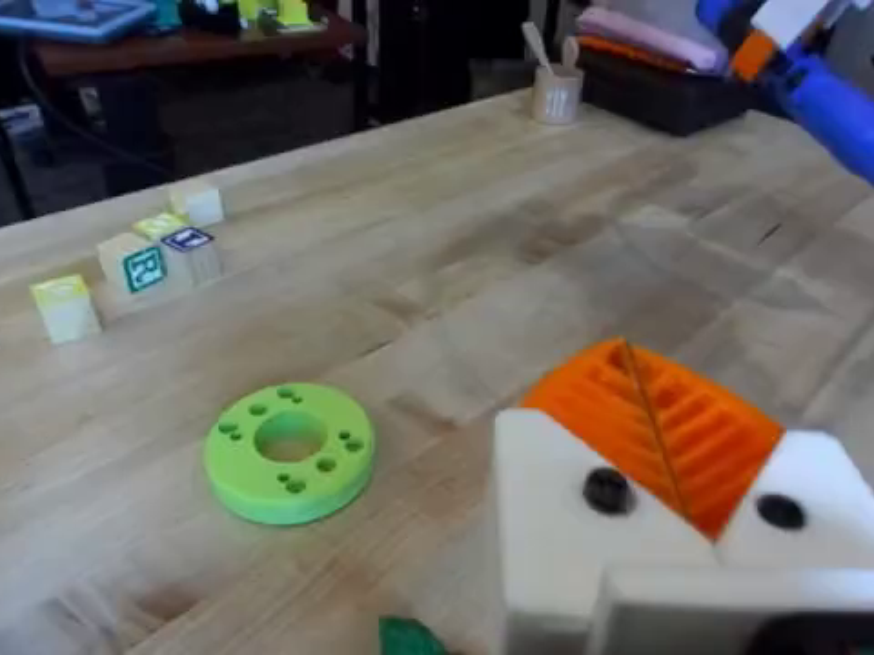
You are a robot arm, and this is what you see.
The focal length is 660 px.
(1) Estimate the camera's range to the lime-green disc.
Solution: 0.376 m or so.
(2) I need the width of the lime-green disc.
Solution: I'd say 0.089 m.
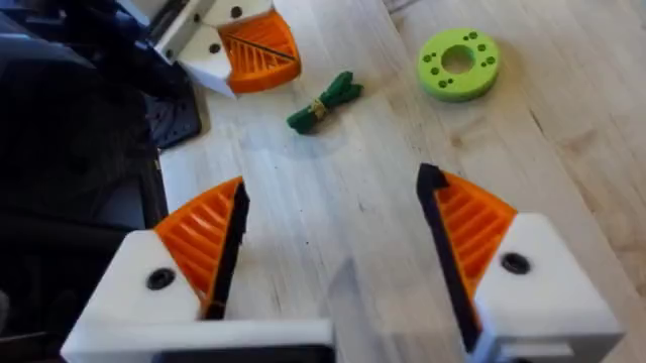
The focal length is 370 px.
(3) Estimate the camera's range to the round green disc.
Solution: 0.451 m or so.
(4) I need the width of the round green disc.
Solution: I'd say 0.090 m.
